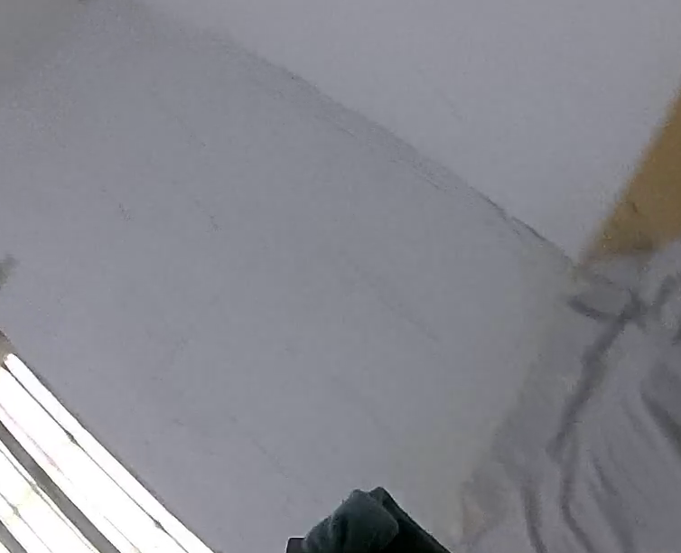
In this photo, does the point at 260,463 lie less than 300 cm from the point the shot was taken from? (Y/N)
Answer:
Y.
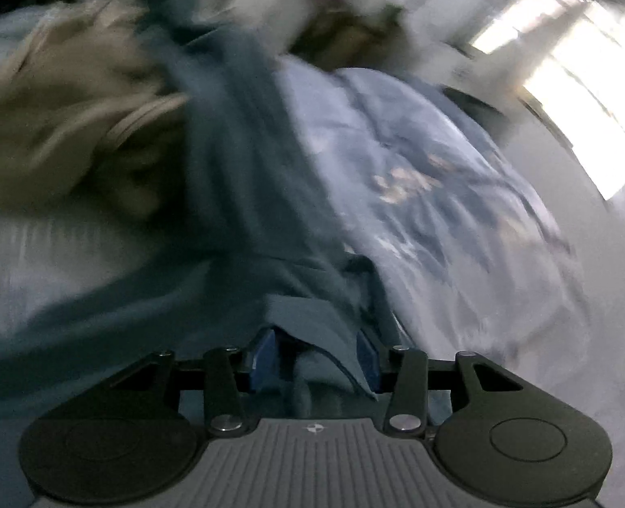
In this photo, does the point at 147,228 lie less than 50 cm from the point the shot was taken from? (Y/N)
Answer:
Y.
